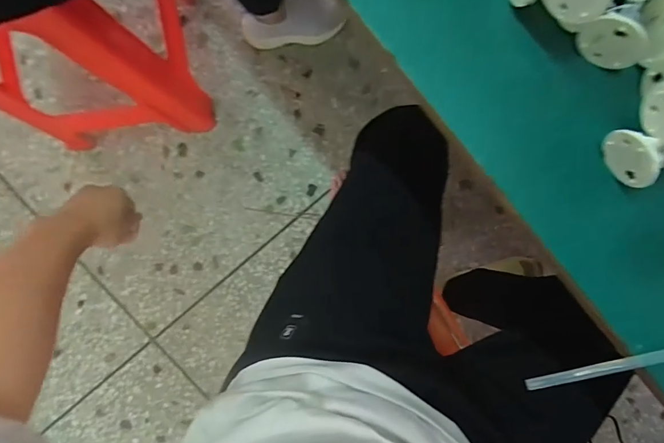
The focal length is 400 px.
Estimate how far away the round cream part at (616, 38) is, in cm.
24.3
